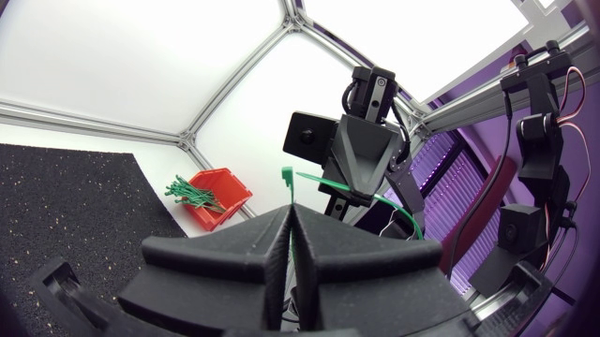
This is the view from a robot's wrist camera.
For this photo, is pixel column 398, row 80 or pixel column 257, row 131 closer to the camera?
pixel column 398, row 80

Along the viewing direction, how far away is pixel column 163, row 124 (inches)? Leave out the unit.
29

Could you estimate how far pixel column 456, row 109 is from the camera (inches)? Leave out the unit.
18

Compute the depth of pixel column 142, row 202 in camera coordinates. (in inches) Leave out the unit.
17

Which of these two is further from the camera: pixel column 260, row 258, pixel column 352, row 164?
pixel column 352, row 164

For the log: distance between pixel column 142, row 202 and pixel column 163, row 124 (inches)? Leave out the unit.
17

